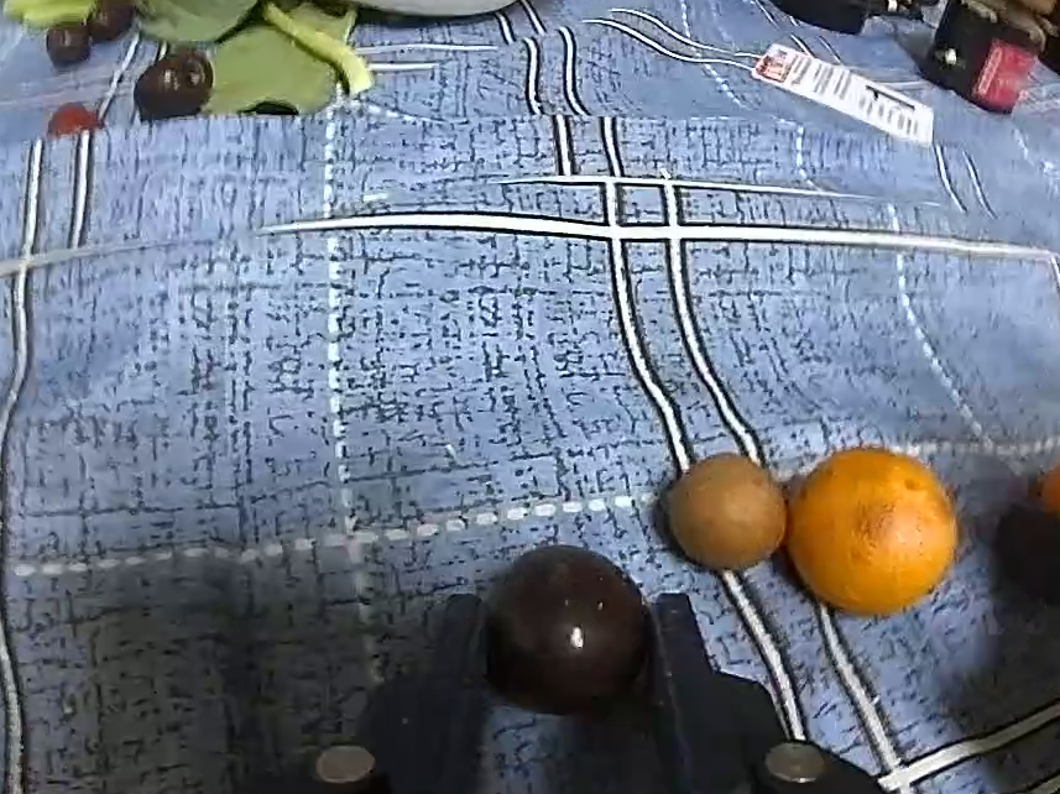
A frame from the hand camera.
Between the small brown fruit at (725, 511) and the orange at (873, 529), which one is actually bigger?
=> the orange
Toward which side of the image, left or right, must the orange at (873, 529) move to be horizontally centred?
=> left
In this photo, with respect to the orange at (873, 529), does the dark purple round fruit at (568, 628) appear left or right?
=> left
